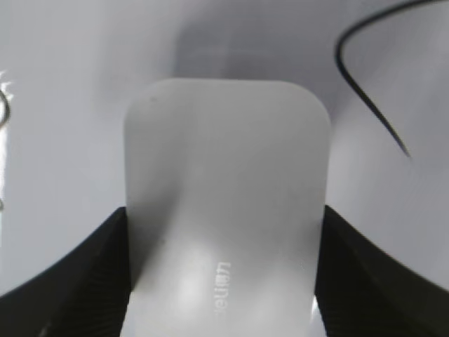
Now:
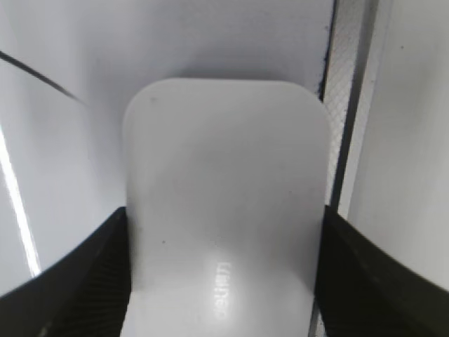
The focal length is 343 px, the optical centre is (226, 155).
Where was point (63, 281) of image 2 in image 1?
on the gripper
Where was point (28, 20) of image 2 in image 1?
[406, 89]
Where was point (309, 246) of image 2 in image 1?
moved
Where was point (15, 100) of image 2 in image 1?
[355, 139]
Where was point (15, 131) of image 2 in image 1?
[338, 160]
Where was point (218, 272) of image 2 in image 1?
moved
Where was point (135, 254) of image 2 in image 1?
moved
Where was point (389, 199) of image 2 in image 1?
out of view
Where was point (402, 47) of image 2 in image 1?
out of view
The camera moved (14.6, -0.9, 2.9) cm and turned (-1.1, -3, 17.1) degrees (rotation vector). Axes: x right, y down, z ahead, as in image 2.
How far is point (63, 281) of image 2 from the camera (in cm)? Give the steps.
Match in image 1: it moves with the camera, so can't triangulate
Depth ≈ 7.5 cm
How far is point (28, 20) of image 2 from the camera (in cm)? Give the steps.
Match in image 1: (406, 89)
Lens distortion: small
Without the rotation = (406, 89) rotated by (1.1, 3, -17.1) degrees = (401, 26)
Shift in x = 401 − 28 = 373 px
Pixels from centre = 401 − 226 = 175 px
Depth = (focal length × move right − pixels from centre × move ahead) / shift = (343 × 14.6 − 175 × 2.9) / 373 = (5007.8 − 507.5) / 373 = 4500.3 / 373 = 12.1 cm
